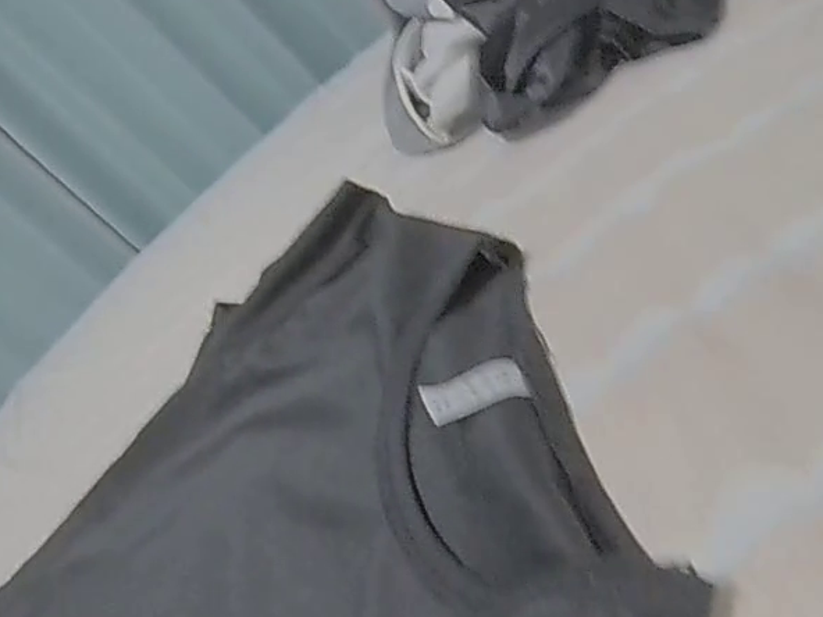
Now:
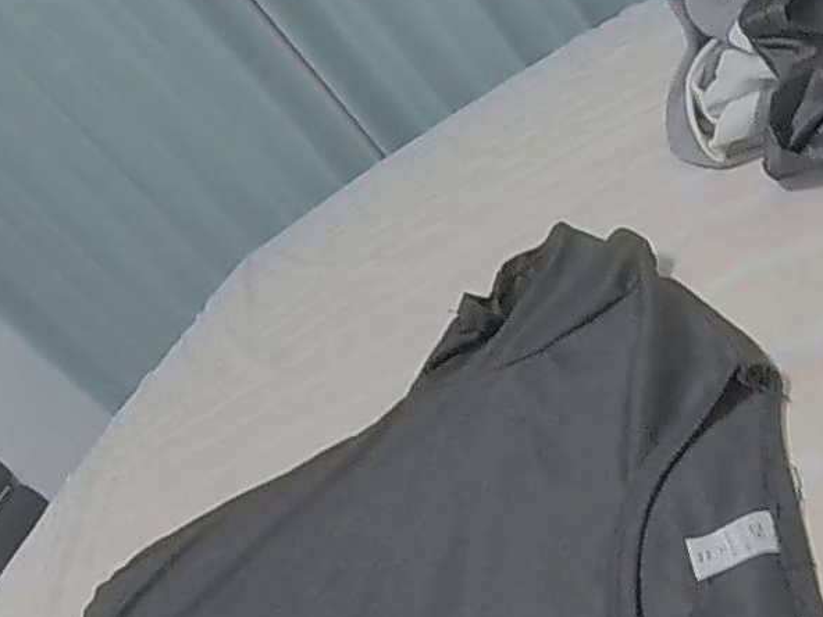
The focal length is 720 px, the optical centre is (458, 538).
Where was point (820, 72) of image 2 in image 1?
[525, 15]
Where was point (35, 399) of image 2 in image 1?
out of view
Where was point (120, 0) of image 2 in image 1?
out of view
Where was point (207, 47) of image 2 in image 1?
out of view
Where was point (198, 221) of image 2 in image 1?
out of view
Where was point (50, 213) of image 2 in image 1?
out of view
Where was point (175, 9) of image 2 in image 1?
out of view
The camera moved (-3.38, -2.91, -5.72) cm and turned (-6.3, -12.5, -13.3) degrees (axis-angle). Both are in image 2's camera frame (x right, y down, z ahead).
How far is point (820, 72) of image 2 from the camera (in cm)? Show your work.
Same point in image 1: (525, 15)
Lens distortion: too large to triangulate
Estimated depth ~ 34.0 cm
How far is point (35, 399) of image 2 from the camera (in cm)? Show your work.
Same point in image 1: out of view, so can't triangulate
Estimated depth ~ 245.3 cm
